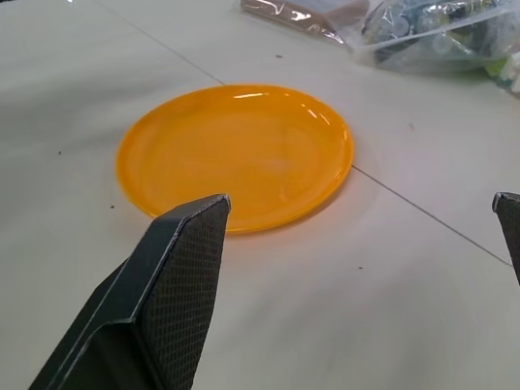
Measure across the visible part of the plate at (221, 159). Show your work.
Actual size ≈ 20.0 cm
Opposite edges: (115, 159), (353, 159)
Apparent size = 353 - 115 = 238 px
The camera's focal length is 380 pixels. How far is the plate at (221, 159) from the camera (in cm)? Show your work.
Depth = focal length × actual size / apparent size = 380 × 20.0 / 238 = 31.9 cm
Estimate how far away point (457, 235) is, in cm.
29.5
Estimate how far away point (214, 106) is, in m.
0.394
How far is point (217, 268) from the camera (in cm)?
9.3
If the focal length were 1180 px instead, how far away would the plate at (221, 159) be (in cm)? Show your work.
Depth = focal length × actual size / apparent size = 1180 × 20.0 / 238 = 99.2 cm
